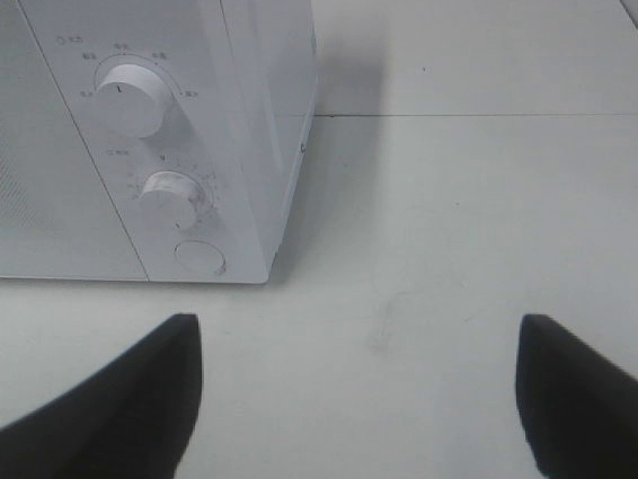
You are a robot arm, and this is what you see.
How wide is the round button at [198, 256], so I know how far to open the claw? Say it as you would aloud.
Four centimetres
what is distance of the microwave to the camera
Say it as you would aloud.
Thirty-one centimetres
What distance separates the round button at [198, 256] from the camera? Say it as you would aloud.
Forty-one centimetres
